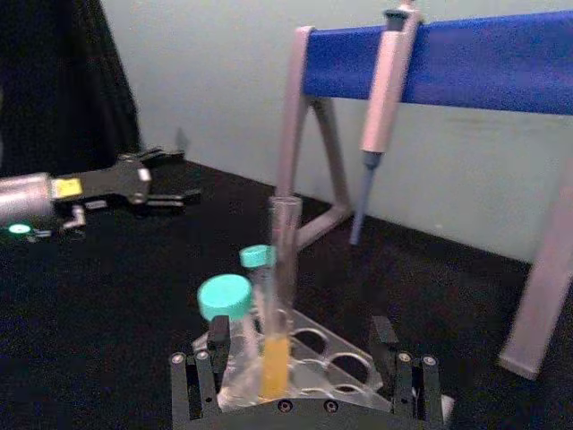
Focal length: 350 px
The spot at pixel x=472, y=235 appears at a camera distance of 0.463 metres.
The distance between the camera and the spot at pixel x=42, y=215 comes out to 0.354 metres.
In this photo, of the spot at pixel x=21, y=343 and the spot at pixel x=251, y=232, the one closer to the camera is the spot at pixel x=21, y=343.
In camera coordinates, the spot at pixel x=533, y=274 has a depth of 0.271 metres.
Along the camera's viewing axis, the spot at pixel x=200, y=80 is 0.720 metres out.
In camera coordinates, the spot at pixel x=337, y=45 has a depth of 0.362 metres.
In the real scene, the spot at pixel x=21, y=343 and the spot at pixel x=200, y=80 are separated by 0.552 metres, point to point.
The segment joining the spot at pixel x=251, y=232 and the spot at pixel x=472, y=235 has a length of 0.308 metres.
